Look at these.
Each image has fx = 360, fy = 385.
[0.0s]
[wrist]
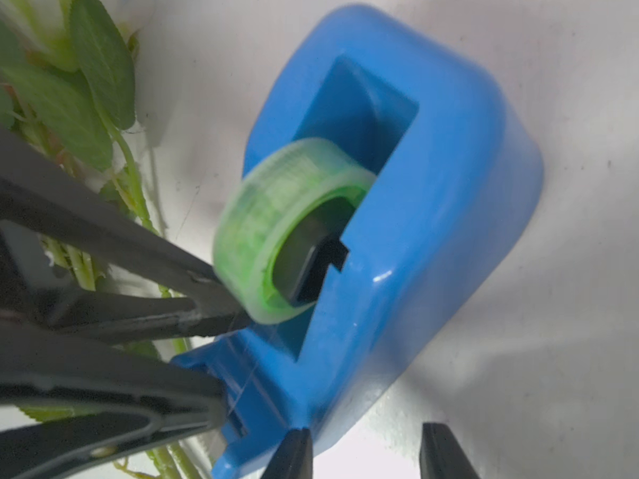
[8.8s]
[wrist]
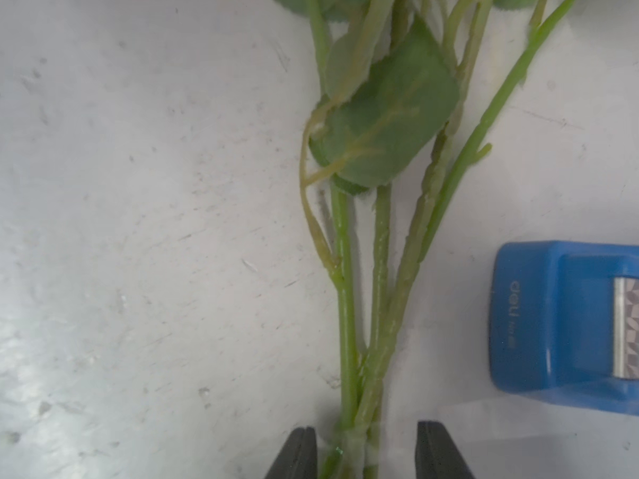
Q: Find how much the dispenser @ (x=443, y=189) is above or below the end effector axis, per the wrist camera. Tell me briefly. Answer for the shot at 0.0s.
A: 2.6 inches up in the wrist view.
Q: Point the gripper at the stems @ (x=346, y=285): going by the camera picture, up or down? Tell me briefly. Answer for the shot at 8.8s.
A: Up in the wrist-cam view.
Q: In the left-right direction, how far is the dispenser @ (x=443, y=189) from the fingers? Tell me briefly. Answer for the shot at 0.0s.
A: Looks like 0.7 inches right.
